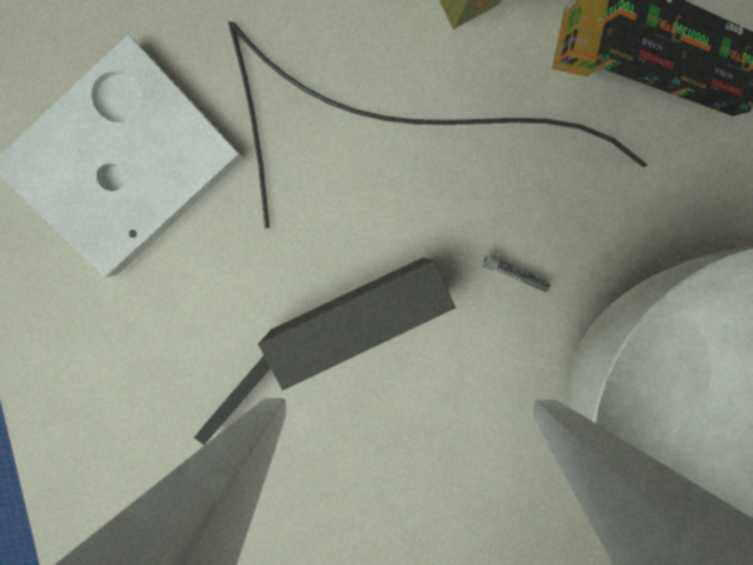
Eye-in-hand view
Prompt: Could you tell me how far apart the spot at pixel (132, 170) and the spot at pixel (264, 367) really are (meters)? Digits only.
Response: 0.179

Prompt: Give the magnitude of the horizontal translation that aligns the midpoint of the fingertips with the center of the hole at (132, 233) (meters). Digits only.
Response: 0.192

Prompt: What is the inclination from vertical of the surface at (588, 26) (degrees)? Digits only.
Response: 90

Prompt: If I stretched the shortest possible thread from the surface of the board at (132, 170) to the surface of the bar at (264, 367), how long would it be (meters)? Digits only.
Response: 0.126

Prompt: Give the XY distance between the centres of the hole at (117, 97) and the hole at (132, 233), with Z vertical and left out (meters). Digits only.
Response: 0.100

